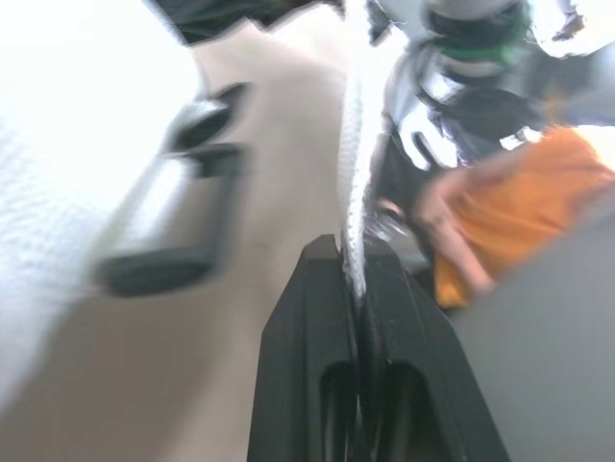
> Pick the farther one: the point at (344,295) or the point at (507,64).
1) the point at (344,295)
2) the point at (507,64)
2) the point at (507,64)
> Is the gap between the camera and the point at (350,305) smaller than 39 mm?
1) No
2) Yes
1) No
> what is distance between the point at (468,226) and the point at (344,295)
1) 949 mm
2) 453 mm
1) 949 mm
